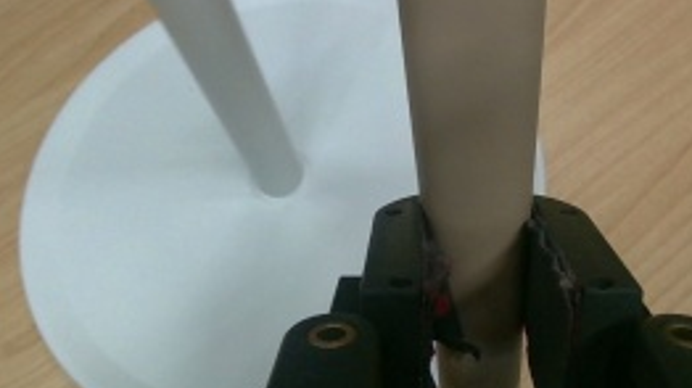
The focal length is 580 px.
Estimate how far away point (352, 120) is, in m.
0.241
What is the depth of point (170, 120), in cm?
24.3
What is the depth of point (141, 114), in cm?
24.5
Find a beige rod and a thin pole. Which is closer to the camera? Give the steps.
Beige rod: at (476, 83), depth: about 7.8 cm
Thin pole: at (212, 43), depth: about 15.5 cm
Depths: 7.8 < 15.5
Answer: beige rod
